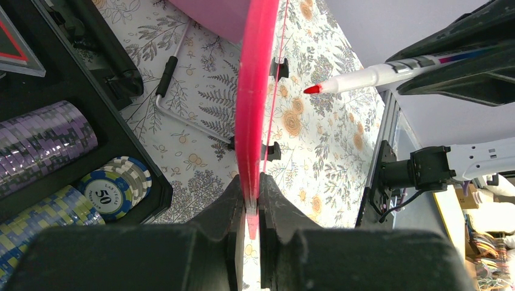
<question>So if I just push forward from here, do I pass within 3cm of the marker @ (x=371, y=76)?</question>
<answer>No</answer>
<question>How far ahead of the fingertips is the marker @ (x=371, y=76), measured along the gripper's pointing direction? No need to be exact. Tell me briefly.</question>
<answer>The remaining forward travel before the fingers are even with the marker @ (x=371, y=76) is 2cm.</answer>
